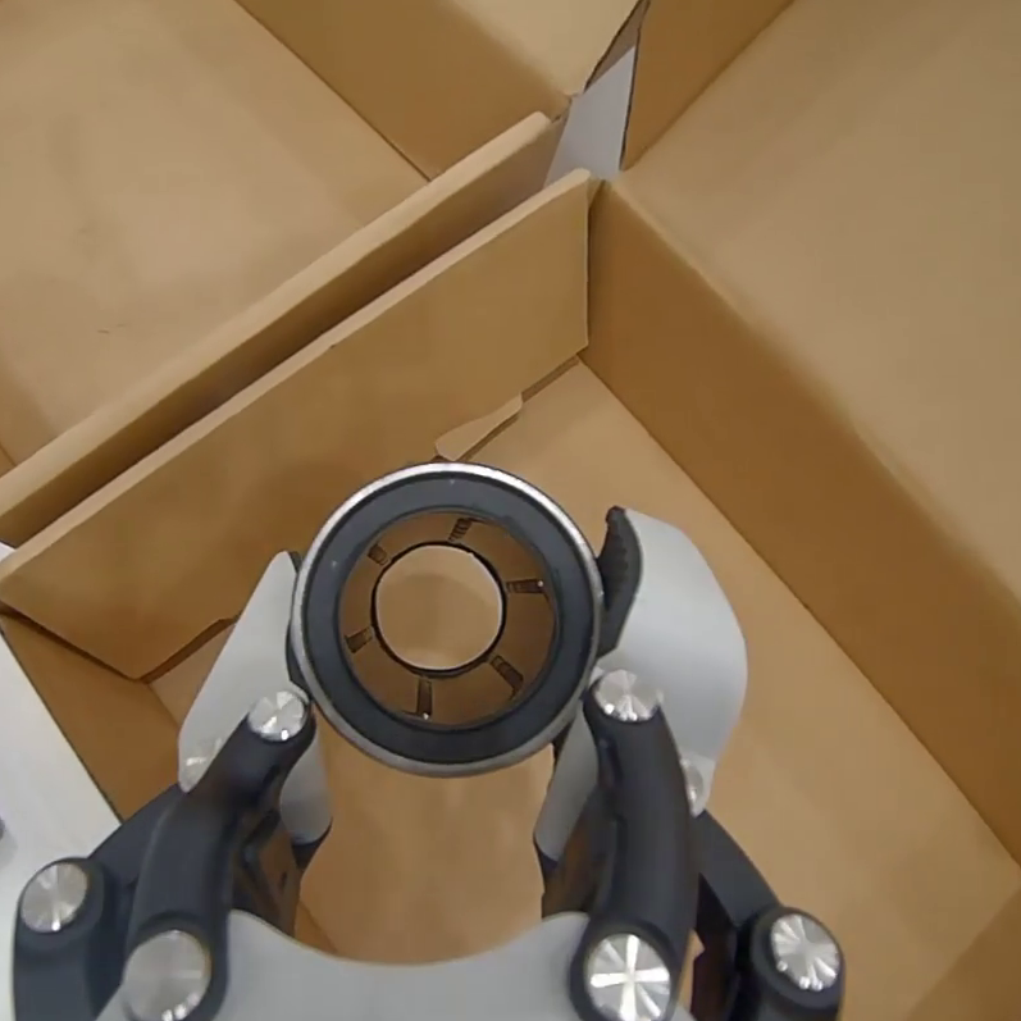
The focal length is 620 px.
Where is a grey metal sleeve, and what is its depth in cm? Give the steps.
Location: (326, 619)
Edges: (427, 776), (467, 464)
Size in the image = sqrt((467 - 427)^2 + (776 - 464)^2) = 315 px
Actual size: about 5.5 cm
Depth = focal length * actual size / size in the image = 620 * 5.5 / 315 = 10.8 cm
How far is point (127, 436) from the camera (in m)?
0.161
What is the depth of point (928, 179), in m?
0.138
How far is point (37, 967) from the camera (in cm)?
6.4
